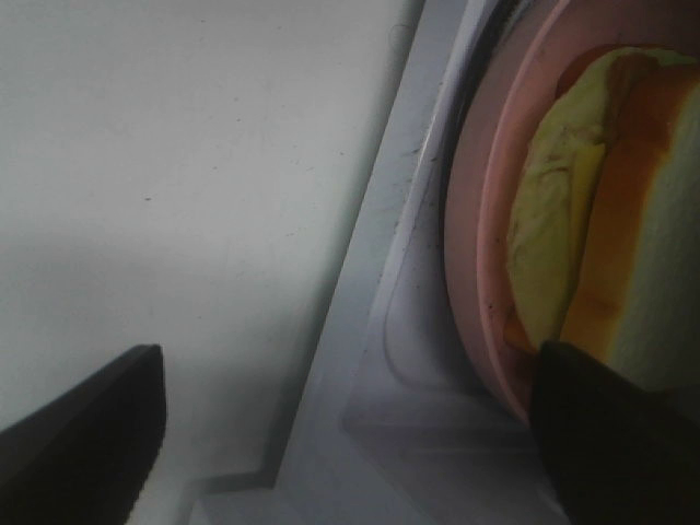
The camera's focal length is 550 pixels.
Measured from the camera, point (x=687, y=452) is 7.6 cm away.
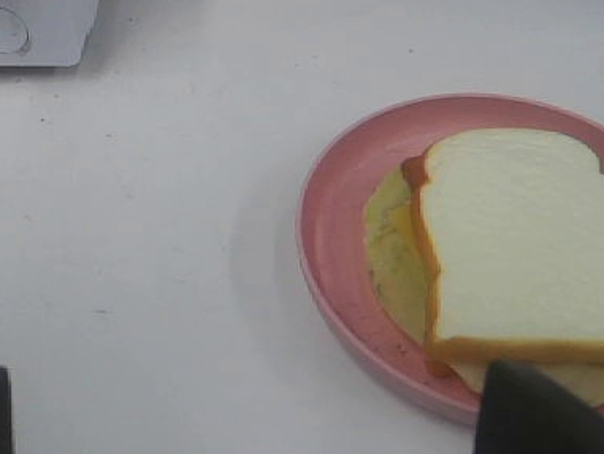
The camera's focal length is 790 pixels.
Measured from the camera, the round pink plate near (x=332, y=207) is 44.4 cm away.
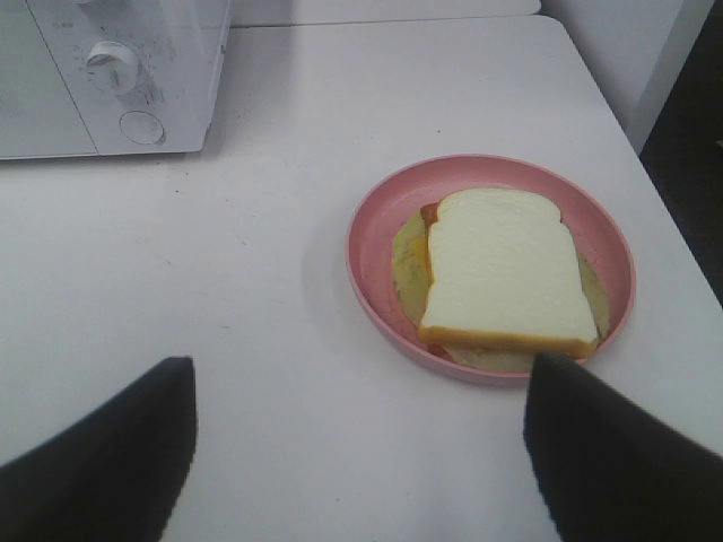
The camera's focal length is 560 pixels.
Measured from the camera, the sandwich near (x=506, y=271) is 37.9 cm away.
